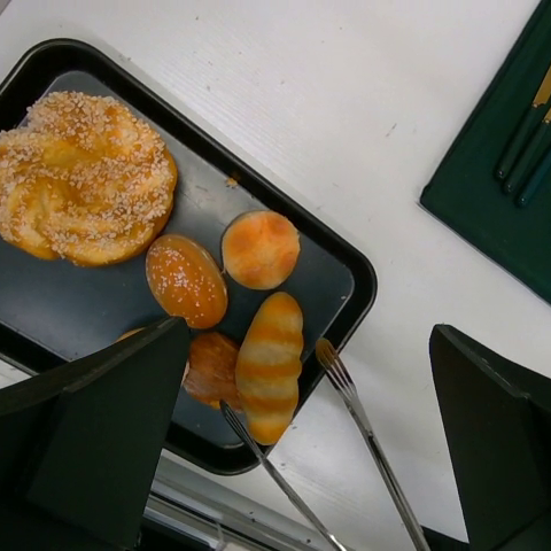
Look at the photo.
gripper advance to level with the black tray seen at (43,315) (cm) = 13
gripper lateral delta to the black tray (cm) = 23 left
